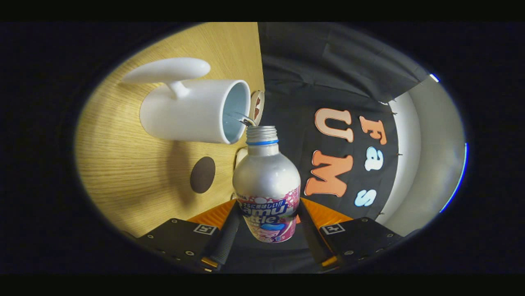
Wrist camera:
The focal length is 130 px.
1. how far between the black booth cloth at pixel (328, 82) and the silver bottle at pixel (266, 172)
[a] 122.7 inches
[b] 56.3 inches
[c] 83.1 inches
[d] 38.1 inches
[d]
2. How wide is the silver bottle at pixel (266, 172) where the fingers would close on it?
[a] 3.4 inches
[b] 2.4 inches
[b]
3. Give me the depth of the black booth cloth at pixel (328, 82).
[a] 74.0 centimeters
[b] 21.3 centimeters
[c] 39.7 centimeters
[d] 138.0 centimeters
[a]
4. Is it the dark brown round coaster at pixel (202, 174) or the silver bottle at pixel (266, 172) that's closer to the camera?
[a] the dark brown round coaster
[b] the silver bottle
[b]
